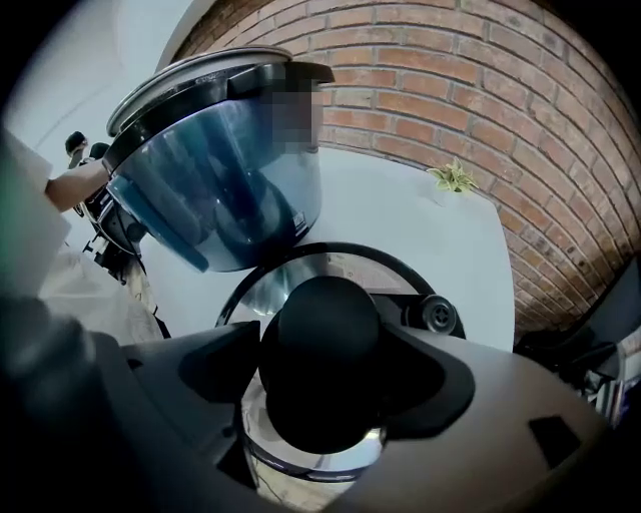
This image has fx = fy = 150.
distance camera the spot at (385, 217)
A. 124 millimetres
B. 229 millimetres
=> B
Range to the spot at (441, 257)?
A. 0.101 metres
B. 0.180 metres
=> B
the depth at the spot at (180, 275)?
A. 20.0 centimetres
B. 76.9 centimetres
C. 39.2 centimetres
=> A
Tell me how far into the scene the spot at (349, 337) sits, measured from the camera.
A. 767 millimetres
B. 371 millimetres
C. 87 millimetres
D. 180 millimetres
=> C
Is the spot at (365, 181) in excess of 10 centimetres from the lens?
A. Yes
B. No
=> A
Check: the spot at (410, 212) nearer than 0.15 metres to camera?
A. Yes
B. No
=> B
